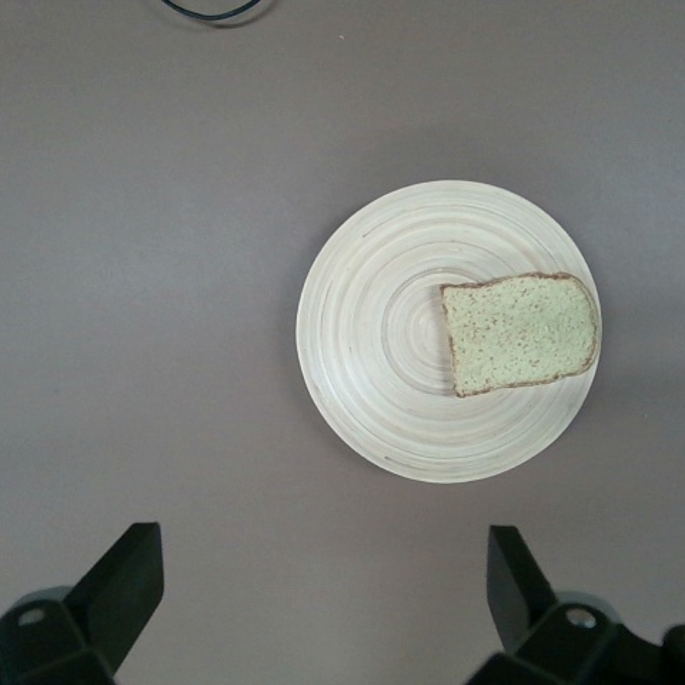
### How do I reposition the tool tip sideways and up or down so it's aimed at the round beige wooden plate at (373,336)? No need to be exact. Reply in plain English.
0.02 m to the right and 0.04 m up should do it.

### fingertips to the round beige wooden plate, forward component along the tool axis only? No need to be exact. Reply in plain English.
0.42 m forward.

